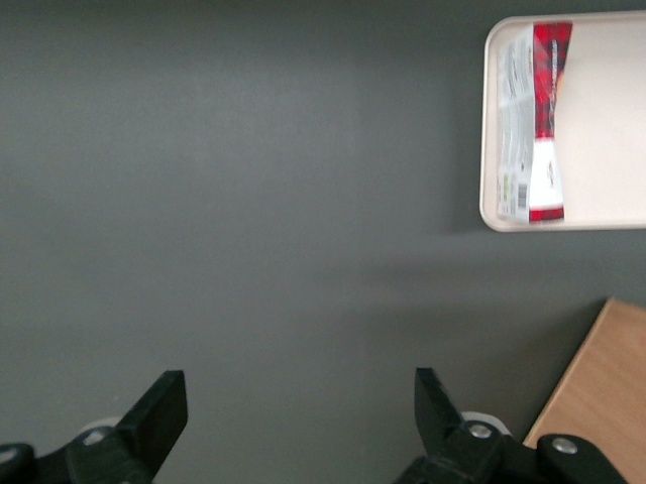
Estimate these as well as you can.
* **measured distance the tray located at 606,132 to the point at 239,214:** 50 cm
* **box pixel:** 534,121
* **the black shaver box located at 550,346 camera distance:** No black shaver box in view
